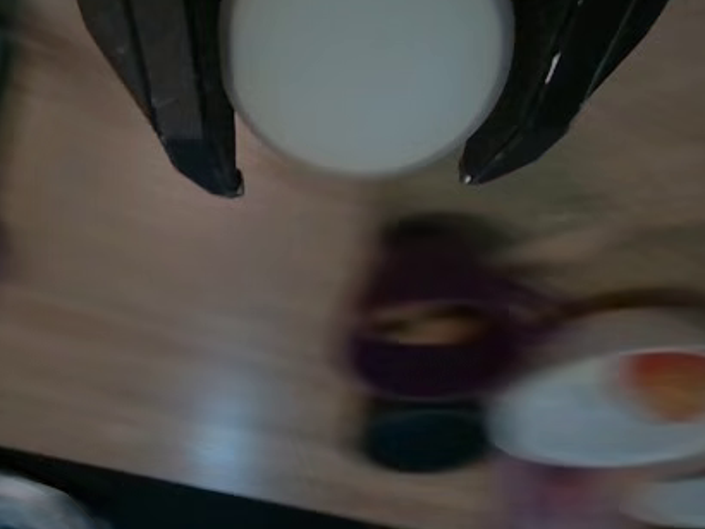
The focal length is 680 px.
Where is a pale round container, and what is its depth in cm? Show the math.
Pixel: (367, 24)
Endpoints: (222, 14), (511, 14)
Apparent size = 511 − 222 = 289 px
True size ≈ 3.1 cm
Depth = focal length × true size / apparent size = 680 × 3.1 / 289 = 7.3 cm
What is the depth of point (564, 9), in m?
0.07
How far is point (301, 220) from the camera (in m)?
0.36
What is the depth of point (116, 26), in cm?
7.0
